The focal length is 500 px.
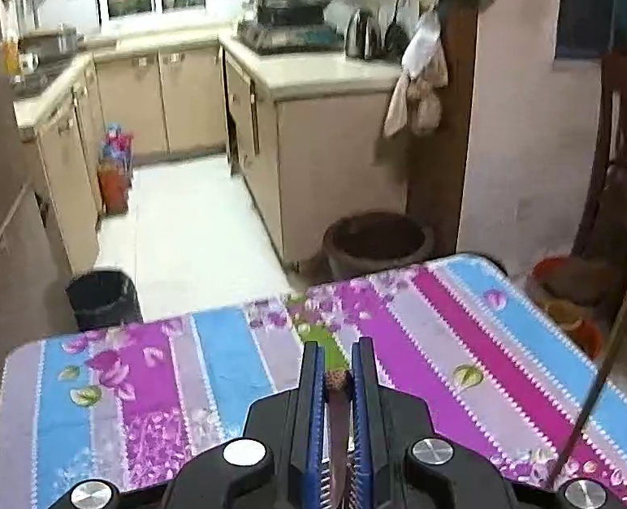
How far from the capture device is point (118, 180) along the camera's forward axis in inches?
99.09

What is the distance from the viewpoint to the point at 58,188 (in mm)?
1654

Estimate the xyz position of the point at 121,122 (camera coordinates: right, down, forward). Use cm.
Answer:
(-119.8, -80.3, 286.5)

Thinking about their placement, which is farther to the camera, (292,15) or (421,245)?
(292,15)

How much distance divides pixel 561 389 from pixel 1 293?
1005 millimetres

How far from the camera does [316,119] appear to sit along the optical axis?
1674 millimetres

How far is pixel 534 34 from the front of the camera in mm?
1435

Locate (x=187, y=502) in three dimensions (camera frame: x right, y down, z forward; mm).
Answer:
(-20, 38, 69)

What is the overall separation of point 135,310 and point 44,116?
0.761m

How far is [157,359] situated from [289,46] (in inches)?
69.47

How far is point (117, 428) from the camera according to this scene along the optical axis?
54.1cm

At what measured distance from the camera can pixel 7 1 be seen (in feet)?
7.497

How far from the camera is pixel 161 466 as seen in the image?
49.9 cm

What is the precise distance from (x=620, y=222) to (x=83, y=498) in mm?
2114

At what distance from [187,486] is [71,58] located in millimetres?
3039

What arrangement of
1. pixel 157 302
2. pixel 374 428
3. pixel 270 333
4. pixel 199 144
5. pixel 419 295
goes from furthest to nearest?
pixel 199 144, pixel 157 302, pixel 419 295, pixel 270 333, pixel 374 428

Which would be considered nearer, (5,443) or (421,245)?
(5,443)

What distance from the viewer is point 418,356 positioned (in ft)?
2.091

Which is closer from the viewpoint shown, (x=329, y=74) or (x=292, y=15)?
(x=329, y=74)

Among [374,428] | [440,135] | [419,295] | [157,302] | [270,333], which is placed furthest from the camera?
[157,302]

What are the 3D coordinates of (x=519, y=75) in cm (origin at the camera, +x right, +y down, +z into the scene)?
(68.7, -59.2, 149.6)

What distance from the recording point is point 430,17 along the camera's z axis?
1.420 meters

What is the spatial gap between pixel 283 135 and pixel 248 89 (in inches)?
18.32
